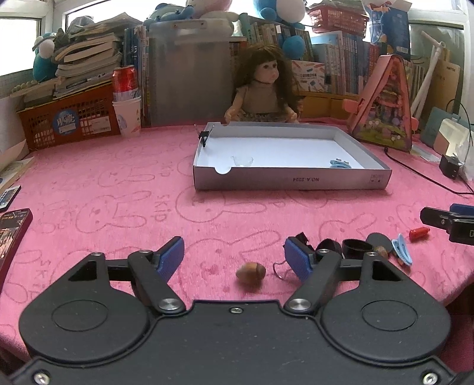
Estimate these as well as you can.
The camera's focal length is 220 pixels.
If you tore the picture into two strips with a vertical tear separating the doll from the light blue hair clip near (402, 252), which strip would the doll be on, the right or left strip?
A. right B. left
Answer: B
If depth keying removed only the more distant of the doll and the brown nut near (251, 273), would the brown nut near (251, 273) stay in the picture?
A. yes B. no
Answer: A
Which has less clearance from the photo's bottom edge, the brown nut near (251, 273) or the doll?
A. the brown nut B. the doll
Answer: A
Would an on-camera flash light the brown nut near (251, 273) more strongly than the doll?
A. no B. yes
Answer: B
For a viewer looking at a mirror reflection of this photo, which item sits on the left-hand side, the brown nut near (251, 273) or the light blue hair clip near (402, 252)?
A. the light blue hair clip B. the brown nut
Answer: A
